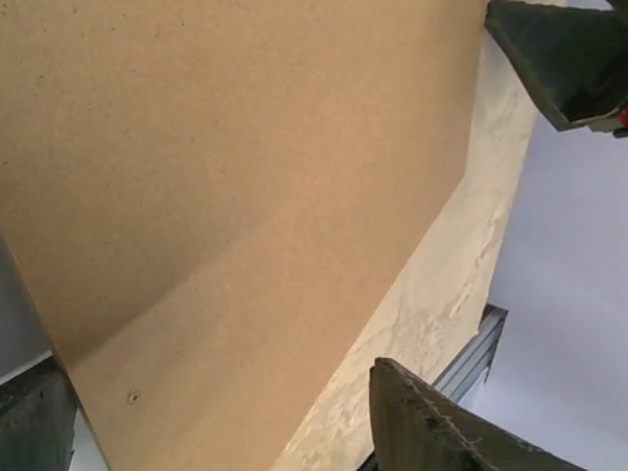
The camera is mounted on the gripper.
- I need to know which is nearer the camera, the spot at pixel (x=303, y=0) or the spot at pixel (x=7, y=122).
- The spot at pixel (x=7, y=122)
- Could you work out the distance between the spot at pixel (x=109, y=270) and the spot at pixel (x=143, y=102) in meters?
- 0.040 meters
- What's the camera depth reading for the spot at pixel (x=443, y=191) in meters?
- 0.388 meters
